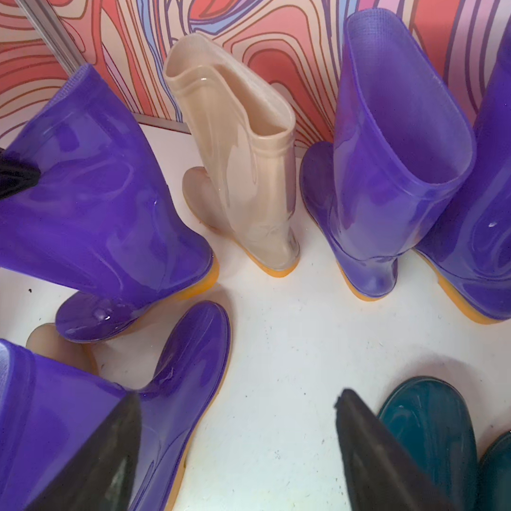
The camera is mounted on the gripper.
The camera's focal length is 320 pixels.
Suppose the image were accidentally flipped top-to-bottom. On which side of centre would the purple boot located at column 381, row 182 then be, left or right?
right
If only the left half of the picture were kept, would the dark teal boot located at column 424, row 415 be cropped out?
yes
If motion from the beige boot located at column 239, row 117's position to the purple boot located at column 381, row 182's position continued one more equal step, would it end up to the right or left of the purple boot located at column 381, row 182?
right
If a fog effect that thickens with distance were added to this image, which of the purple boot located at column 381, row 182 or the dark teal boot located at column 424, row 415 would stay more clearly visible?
the purple boot
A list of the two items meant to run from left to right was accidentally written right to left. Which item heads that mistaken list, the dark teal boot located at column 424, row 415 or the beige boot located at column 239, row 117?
the dark teal boot
